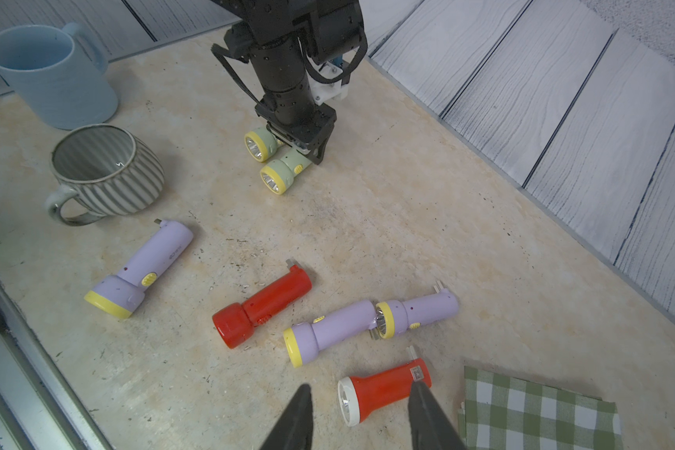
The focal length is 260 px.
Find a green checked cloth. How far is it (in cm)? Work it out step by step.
Pixel: (521, 417)
Edges: (459, 412), (617, 412)
Size in pixels = 617 - 459 = 158 px
Actual size ≈ 21.5 cm
Distance from the camera = focal length × actual size / size in pixels = 260 × 21.5 / 158 = 35.4 cm
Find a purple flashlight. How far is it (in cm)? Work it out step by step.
Pixel: (393, 317)
Edges: (286, 347), (453, 294)
Size in pixels = √((453 - 286)² + (347 - 294)²) = 175 px
Actual size ≈ 23.4 cm
Distance from the camera = focal length × actual size / size in pixels = 260 × 23.4 / 175 = 34.8 cm
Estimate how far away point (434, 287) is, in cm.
41.0
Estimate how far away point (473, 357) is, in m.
0.379
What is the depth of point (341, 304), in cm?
37.6
